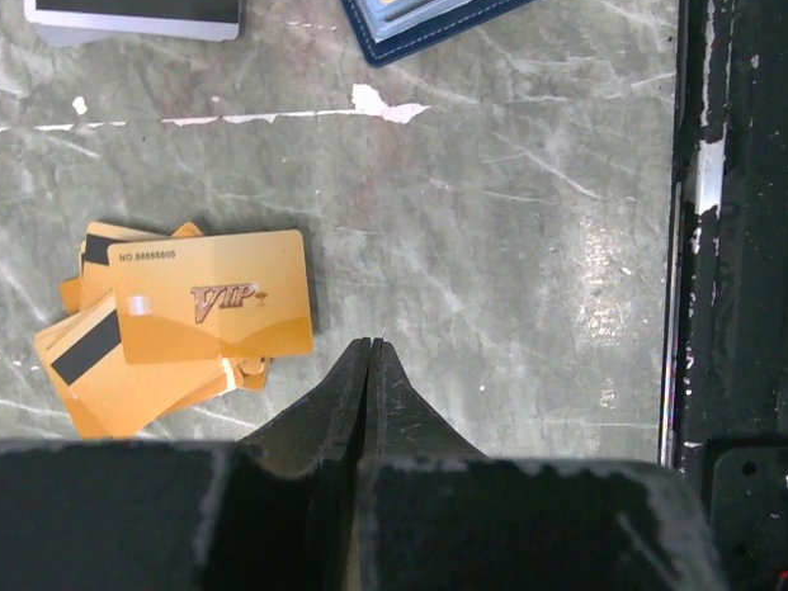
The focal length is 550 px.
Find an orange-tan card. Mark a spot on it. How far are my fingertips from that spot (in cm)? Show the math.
Where the fingertips would meet: at (373, 354), depth ~ 14.9 cm
Orange-tan card: at (208, 292), depth ~ 23.6 cm
Ahead = object depth - fingertip depth = 23.6 - 14.9 = 8.7 cm
Right of the fingertips ~ -7.5 cm
Down from the fingertips ~ -1.6 cm
Straight-line distance = sqrt(ahead**2 + right**2 + down**2) = sqrt(8.7**2 + (-7.5)**2 + (-1.6)**2) = 11.6 cm
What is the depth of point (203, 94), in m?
0.235
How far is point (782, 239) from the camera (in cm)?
23.1
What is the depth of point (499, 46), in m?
0.225
